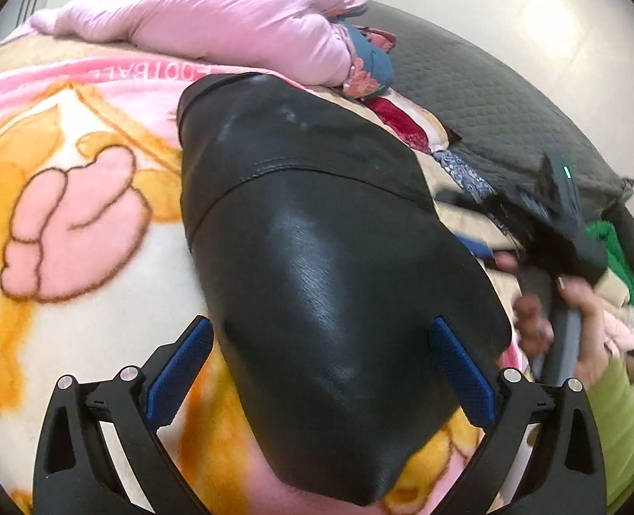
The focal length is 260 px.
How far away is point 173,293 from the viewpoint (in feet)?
0.478

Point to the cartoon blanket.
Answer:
[70,213]

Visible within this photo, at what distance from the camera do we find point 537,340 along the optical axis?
0.548ft

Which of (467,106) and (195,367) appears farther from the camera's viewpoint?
(467,106)

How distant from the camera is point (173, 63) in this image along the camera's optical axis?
0.321 m

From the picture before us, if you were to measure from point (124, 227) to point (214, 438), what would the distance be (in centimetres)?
15.1

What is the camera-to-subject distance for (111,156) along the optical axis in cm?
18.1

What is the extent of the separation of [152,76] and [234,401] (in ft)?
1.534

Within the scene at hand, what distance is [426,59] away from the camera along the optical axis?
93.7 cm

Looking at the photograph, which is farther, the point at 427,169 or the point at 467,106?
the point at 467,106

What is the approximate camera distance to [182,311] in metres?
0.141

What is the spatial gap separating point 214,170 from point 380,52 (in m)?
1.003

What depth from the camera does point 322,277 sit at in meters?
0.103

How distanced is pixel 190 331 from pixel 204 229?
0.187ft

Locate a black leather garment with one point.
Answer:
[321,238]

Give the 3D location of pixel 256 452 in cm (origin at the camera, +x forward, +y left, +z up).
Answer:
(10.5, 3.1, -10.0)

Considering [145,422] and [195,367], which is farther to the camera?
[195,367]

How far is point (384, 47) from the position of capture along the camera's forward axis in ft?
3.380

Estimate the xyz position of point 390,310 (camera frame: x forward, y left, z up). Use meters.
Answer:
(0.106, -0.031, -0.022)
